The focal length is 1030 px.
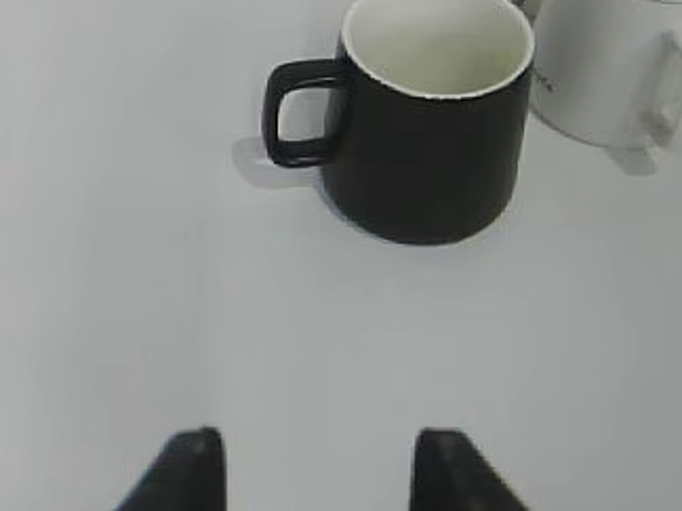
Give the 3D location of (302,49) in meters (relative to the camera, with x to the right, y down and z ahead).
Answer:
(-0.021, -0.109, 0.546)

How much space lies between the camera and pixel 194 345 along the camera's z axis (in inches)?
16.28

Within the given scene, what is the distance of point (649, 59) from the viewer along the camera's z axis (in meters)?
0.47

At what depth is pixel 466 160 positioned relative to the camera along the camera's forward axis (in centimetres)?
42.4

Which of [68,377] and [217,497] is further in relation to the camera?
[68,377]

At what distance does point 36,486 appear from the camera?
1.211ft

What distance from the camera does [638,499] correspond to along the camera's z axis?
1.252ft

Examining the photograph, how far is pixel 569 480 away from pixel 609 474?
0.050 ft

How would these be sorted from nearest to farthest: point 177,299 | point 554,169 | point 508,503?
1. point 508,503
2. point 177,299
3. point 554,169

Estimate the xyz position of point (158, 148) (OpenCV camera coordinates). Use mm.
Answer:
(-87, -51, 488)

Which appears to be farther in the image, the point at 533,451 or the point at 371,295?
the point at 371,295

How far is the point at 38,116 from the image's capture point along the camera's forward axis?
0.50 meters

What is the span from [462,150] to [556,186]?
8.6 cm

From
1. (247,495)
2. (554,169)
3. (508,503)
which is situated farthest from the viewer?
(554,169)

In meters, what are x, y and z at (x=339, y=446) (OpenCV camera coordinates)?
(-0.001, 0.071, 0.387)

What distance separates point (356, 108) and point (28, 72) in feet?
0.64

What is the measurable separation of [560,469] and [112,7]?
34.4cm

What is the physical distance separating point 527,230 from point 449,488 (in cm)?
37.3

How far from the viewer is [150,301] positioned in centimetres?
42.6

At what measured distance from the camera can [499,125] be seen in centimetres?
42.0

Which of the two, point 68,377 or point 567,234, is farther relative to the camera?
point 567,234

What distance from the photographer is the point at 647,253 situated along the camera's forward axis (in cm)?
46.2

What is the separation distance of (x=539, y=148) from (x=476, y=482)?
41.6 cm
